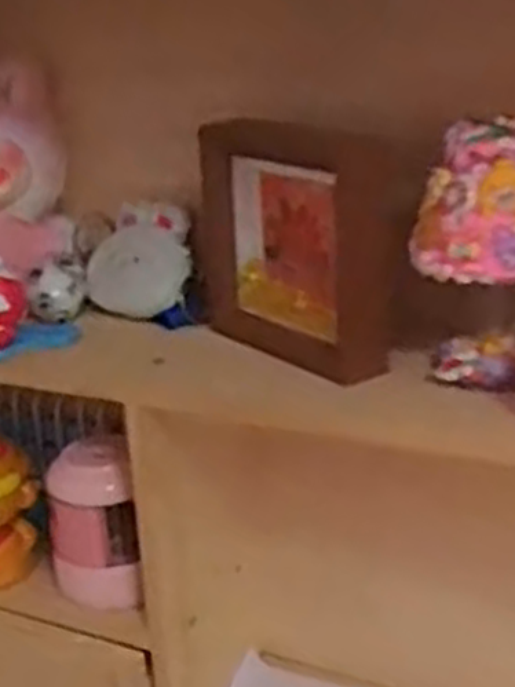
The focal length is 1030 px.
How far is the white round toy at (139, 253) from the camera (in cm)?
63.8
